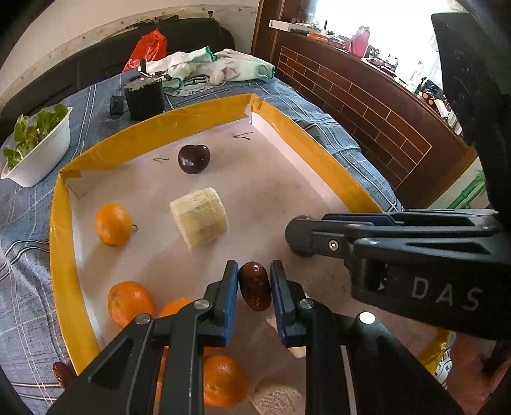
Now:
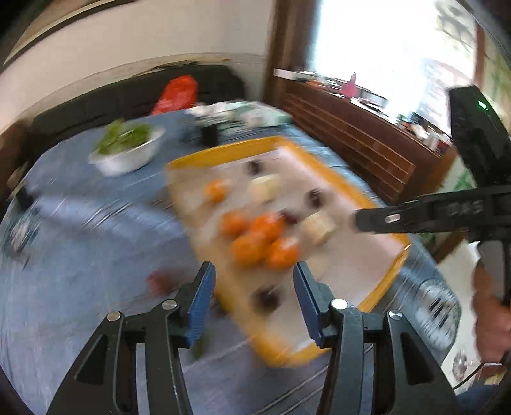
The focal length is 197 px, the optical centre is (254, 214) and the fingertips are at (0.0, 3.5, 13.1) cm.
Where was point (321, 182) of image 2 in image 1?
[322, 190]
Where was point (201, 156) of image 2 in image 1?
[103, 151]
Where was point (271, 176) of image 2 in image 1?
[208, 191]
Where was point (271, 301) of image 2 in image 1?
out of view
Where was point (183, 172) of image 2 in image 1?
[80, 180]
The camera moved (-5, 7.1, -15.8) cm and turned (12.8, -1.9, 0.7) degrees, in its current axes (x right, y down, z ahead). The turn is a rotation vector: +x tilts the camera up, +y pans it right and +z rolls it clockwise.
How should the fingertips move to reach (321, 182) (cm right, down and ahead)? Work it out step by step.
Same point in image 1: (322, 190)
Lens distortion: small
Without the rotation = (322, 190) rotated by (-12.8, 1.9, -0.7) degrees = (329, 233)
Disparity in y = 233 − 182 = 51 px
Pixels from centre = 233 − 214 = 19 px
Depth = (focal length × move down − pixels from centre × move ahead) ÷ disparity = (197 × 7.1 − 19 × (-15.8)) ÷ 51 = (1398.7 − (-300.2)) ÷ 51 = 1698.9 ÷ 51 = 33.3 cm
Right of the camera ≈ 11.8 cm
Down from the camera ≈ -5.8 cm
Offset = (right, down, depth) − fingertips = (11.8, -5.8, 33.3) − (0.0, 3.5, 13.1) = (11.8, -9.3, 20.2) cm
Between the fingers? no
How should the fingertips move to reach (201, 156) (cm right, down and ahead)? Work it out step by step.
Same point in image 1: (103, 151)
Lens distortion: too large to triangulate
Depth by eye ≈ 31.8 cm
Right of the camera ≈ -9.1 cm
Down from the camera ≈ -9.9 cm
Offset = (right, down, depth) − fingertips = (-9.1, -9.9, 31.8) − (0.0, 3.5, 13.1) = (-9.1, -13.4, 18.7) cm
Between the fingers? no
